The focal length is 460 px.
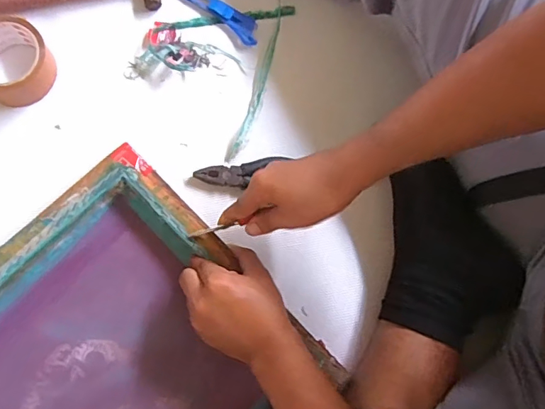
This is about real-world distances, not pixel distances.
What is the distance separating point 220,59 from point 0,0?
0.935ft

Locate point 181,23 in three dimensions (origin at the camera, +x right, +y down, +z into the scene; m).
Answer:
(-0.119, -0.234, 0.575)

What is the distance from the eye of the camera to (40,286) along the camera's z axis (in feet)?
1.599

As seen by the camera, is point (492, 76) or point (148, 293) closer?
point (492, 76)

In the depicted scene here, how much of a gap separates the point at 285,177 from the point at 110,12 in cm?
33.6

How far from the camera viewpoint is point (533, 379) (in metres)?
0.452

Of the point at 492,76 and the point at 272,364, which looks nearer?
the point at 492,76

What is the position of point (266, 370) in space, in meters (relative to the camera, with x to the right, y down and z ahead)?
(-0.007, 0.153, 0.434)

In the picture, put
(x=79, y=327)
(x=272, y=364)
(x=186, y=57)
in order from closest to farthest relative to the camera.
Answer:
1. (x=272, y=364)
2. (x=79, y=327)
3. (x=186, y=57)

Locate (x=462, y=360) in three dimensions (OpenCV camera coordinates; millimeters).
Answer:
(184, 153, 489)

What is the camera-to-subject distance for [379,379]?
486mm

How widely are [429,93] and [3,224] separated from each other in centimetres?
47.1

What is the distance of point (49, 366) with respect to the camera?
48.6cm

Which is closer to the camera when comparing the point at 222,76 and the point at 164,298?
the point at 164,298

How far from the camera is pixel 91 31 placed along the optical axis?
55.6cm

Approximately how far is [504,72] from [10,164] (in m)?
0.510

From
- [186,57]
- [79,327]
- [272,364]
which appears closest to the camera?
[272,364]

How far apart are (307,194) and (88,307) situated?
28.0 cm

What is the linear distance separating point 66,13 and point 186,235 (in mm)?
327

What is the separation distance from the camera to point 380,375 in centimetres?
48.9

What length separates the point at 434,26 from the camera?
49.6 centimetres

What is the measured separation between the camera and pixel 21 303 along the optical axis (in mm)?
483

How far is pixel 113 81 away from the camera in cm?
55.4
